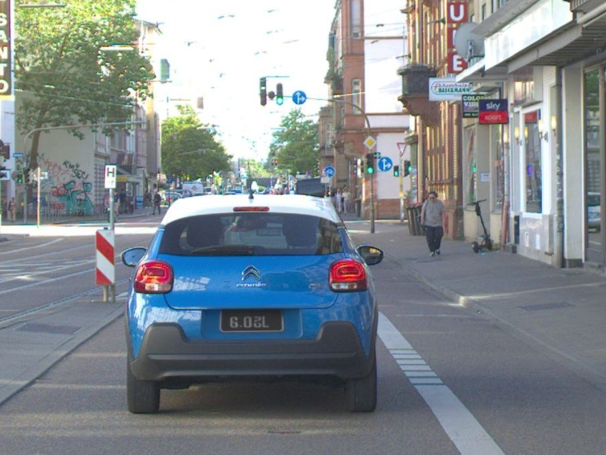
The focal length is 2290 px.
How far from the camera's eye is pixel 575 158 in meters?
44.0

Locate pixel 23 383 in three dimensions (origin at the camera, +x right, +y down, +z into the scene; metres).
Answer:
(-2.21, 1.23, 18.24)

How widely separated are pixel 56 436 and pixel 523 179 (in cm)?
4156

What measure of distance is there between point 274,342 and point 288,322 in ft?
0.54

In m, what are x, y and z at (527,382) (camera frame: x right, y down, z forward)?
(1.81, 1.24, 18.49)

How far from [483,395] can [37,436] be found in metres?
4.09

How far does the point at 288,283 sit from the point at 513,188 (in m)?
42.3

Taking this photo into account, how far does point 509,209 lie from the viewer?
6125 centimetres

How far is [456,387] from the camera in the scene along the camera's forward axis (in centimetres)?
1812

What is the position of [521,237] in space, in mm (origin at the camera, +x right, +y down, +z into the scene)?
(4951, 223, 51928)

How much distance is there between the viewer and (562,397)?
56.4 feet

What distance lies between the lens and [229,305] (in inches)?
578

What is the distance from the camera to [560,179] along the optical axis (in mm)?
44915

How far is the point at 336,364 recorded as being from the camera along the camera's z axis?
48.0ft

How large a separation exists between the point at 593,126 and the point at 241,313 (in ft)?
90.7

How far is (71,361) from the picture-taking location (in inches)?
811

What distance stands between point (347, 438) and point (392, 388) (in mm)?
3557

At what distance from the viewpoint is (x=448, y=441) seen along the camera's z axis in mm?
13996
